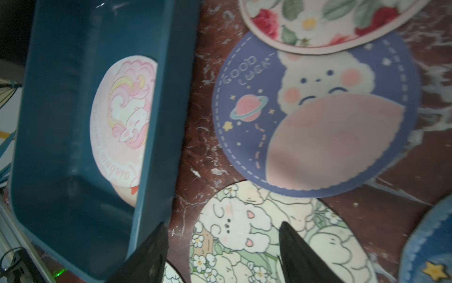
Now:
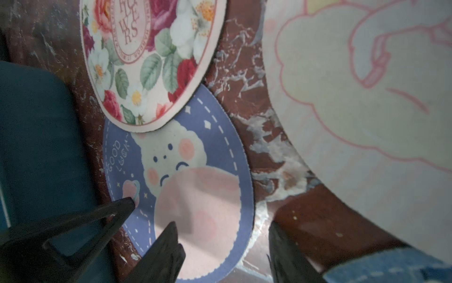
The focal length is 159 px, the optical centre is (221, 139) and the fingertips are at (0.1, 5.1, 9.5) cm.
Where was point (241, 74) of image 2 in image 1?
[436, 33]
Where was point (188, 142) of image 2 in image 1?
[356, 72]
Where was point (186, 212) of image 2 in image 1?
[323, 130]
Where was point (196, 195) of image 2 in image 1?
[344, 117]
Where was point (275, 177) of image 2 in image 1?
[439, 113]
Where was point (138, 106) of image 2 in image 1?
[307, 30]
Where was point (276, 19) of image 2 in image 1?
out of view
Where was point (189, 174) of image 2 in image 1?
[345, 98]
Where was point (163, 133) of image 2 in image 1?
[326, 60]
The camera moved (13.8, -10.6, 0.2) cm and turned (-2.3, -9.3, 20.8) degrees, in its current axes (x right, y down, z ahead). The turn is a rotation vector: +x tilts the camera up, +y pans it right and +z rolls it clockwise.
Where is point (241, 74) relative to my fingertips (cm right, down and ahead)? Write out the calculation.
In image 1: (436, 33)
Lens distortion: small
Without the rotation = (436, 33) rotated by (2.3, 9.3, -20.8) degrees = (465, -106)
Disparity in x = 465 - 241 = 224 px
Pixels from centre = 465 - 221 = 244 px
Depth = (focal length * move right - pixels from centre * move ahead) / disparity = (159 * 13.8 - 244 * 0.2) / 224 = (2194.2 - 48.8) / 224 = 2145.4 / 224 = 9.6 cm
Right of the camera ≈ 1.2 cm
Down from the camera ≈ -3.6 cm
Offset = (right, down, depth) - fingertips = (1.2, -3.6, 9.6) - (0.1, 5.1, 9.5) = (1.1, -8.7, 0.1) cm
Between the fingers? no
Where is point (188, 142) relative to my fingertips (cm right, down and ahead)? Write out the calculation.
In image 1: (356, 72)
Lens distortion: small
Without the rotation = (356, 72) rotated by (2.3, 9.3, -20.8) degrees = (369, -4)
Disparity in x = 369 - 188 = 181 px
Pixels from centre = 369 - 221 = 148 px
Depth = (focal length * move right - pixels from centre * move ahead) / disparity = (159 * 13.8 - 148 * 0.2) / 181 = (2194.2 - 29.6) / 181 = 2164.6 / 181 = 12.0 cm
Right of the camera = (x - centre x) * depth / focal length = (188 - 221) * 12.0 / 159 = -2.5 cm
Down from the camera = (y - centre y) * depth / focal length = (142 - 139) * 12.0 / 159 = 0.2 cm
Offset = (right, down, depth) - fingertips = (-2.5, 0.2, 12.0) - (0.1, 5.1, 9.5) = (-2.6, -4.9, 2.5) cm
Between the fingers? no
